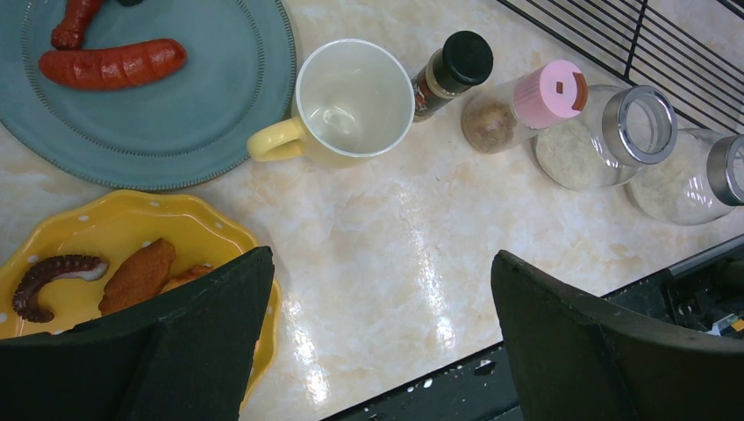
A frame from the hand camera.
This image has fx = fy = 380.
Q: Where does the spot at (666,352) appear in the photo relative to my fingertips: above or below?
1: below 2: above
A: 1
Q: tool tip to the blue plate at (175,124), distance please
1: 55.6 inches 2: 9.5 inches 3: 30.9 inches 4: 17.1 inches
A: 2
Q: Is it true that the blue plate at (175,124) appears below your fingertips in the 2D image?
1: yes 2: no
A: 2
